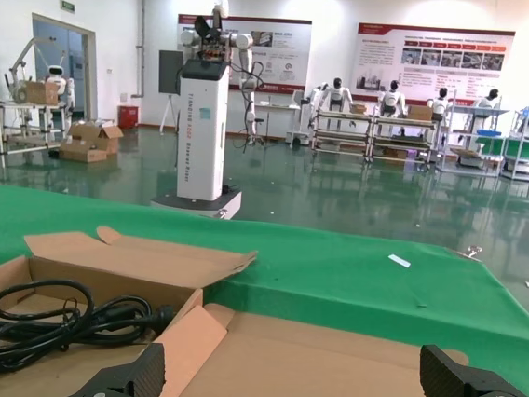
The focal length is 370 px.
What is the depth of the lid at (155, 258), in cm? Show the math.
Real span ~ 32.2 cm
Opposite edges: (25, 237), (235, 272)
Apparent span = sqrt((235 - 25)**2 + (272 - 237)**2) = 213 px
Depth = focal length * real span / apparent span = 370 * 32.2 / 213 = 55.9 cm
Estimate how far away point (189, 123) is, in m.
2.536
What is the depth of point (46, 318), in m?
0.407
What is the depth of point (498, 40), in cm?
573.8
